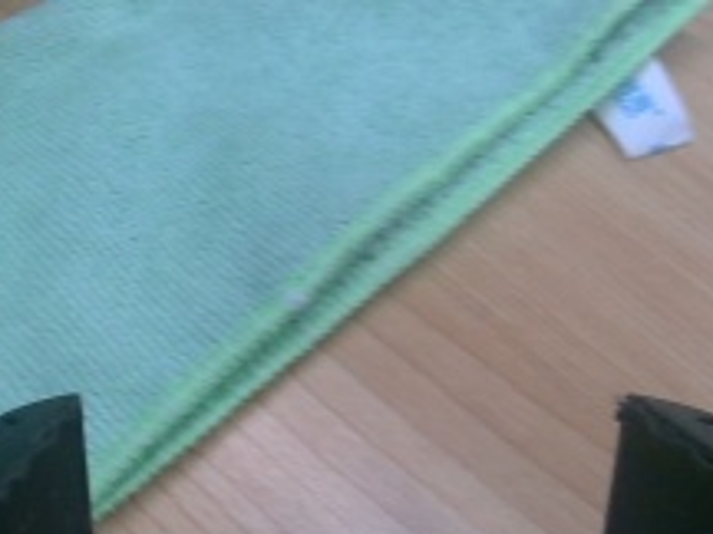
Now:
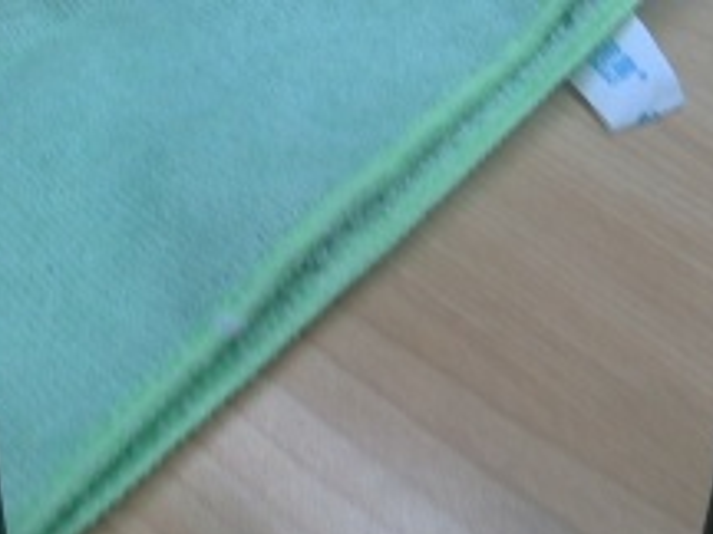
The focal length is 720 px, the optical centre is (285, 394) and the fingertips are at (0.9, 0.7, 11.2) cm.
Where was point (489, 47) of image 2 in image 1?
[526, 75]
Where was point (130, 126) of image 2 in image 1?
[205, 118]
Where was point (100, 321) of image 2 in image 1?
[179, 289]
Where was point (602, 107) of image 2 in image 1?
[621, 137]
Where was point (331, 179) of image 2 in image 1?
[386, 180]
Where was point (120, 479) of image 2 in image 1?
[194, 427]
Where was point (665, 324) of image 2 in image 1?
[665, 329]
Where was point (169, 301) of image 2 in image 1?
[242, 276]
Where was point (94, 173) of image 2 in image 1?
[173, 157]
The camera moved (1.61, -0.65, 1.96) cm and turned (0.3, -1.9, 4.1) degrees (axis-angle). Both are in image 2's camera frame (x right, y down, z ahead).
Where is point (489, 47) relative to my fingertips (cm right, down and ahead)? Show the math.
Match in image 1: (526, 75)
Lens distortion: small
Corrected for the turn = (526, 75) rotated by (-0.3, 1.9, -4.1) degrees = (529, 59)
Shift in x = 529 − 489 = 40 px
Pixels from centre = 529 − 285 = 244 px
Depth = (focal length × move right − pixels from centre × move ahead) / shift = (720 × 1.61 − 244 × 1.96) / 40 = (1159.2 − 478.24) / 40 = 680.96 / 40 = 17.0 cm
Right of the camera = (x − centre x) × depth / focal length = (489 − 285) × 17.0 / 720 = 4.8 cm
Down from the camera = (y − centre y) × depth / focal length = (47 − 394) × 17.0 / 720 = -8.2 cm
From the fingertips = (right, down, depth) − fingertips = (4.8, -8.2, 17.0) − (0.9, 0.7, 11.2) = (3.9, -8.9, 5.8) cm
Between the fingers? no
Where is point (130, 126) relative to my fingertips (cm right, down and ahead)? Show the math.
Match in image 1: (205, 118)
Lens distortion: small
Corrected for the turn = (205, 118) rotated by (-0.3, 1.9, -4.1) degrees = (210, 129)
Shift in x = 210 − 130 = 80 px
Pixels from centre = 210 − 285 = -75 px
Depth = (focal length × move right − pixels from centre × move ahead) / shift = (720 × 1.61 − (-75) × 1.96) / 80 = (1159.2 − (-147)) / 80 = 1306.2 / 80 = 16.3 cm
Right of the camera = (x − centre x) × depth / focal length = (130 − 285) × 16.3 / 720 = -3.5 cm
Down from the camera = (y − centre y) × depth / focal length = (126 − 394) × 16.3 / 720 = -6.1 cm
From the fingertips = (right, down, depth) − fingertips = (-3.5, -6.1, 16.3) − (0.9, 0.7, 11.2) = (-4.4, -6.8, 5.1) cm
Between the fingers? no
